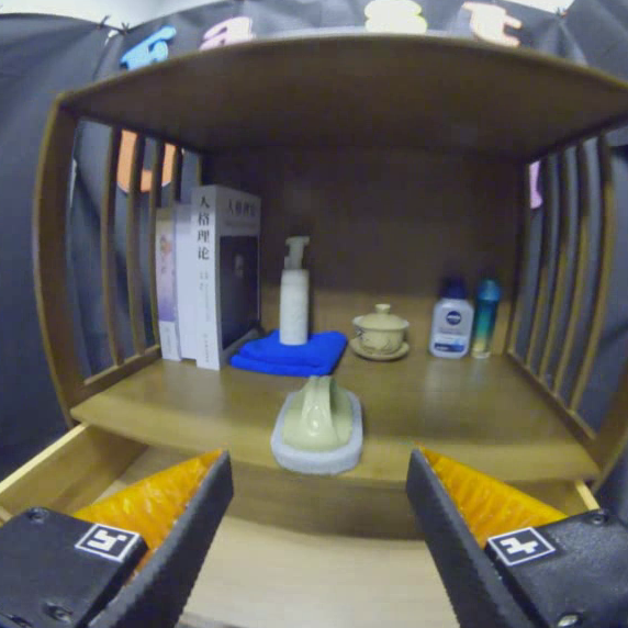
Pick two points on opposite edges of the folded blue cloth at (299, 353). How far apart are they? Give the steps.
Real size ≈ 15.7 cm
Opposite edges: (230, 355), (342, 353)
Size in pixels = √((342 - 230)² + (355 - 353)²) = 112 px
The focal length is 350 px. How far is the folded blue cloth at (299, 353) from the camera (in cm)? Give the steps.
Depth = focal length · real size / size in pixels = 350 · 15.7 / 112 = 49.1 cm
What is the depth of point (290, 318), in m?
0.541
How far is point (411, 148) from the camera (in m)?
0.477
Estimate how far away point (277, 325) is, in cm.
60.7
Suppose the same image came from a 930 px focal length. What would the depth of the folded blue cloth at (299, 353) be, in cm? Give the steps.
Depth = focal length · real size / size in pixels = 930 · 15.7 / 112 = 130.4 cm
